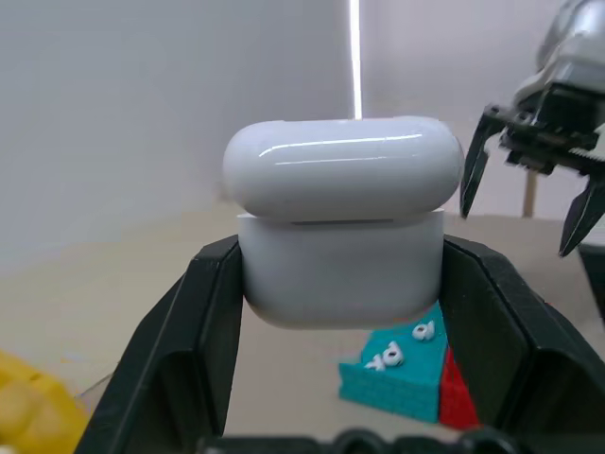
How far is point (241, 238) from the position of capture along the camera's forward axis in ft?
0.288

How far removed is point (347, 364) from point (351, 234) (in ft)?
0.679

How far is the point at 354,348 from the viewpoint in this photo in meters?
0.338

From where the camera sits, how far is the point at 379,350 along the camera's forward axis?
32.7 centimetres

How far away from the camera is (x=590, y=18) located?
266 millimetres

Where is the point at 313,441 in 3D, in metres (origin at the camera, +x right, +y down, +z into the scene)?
(0.001, 0.028, 0.048)

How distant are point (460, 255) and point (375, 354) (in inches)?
10.32

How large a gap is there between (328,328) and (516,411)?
4.3cm

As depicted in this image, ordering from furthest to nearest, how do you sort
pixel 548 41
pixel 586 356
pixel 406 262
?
pixel 548 41 > pixel 406 262 > pixel 586 356

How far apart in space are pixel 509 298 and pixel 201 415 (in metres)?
0.058

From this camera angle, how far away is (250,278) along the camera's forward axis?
0.088m

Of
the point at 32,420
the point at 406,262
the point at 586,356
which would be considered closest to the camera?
the point at 586,356

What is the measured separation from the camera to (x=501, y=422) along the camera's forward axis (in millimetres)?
65

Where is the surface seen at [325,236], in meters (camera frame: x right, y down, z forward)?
(0.005, 0.002, 0.082)

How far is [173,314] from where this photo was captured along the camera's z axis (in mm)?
64

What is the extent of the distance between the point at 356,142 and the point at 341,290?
0.034 m

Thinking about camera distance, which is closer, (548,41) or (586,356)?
(586,356)

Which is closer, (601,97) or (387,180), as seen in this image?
(387,180)

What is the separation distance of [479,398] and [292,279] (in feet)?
0.145

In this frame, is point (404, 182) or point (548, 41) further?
point (548, 41)

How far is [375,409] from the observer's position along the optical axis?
26.5 cm

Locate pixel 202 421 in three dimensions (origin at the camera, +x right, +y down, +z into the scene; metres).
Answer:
(-0.018, 0.035, 0.066)

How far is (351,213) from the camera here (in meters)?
0.077
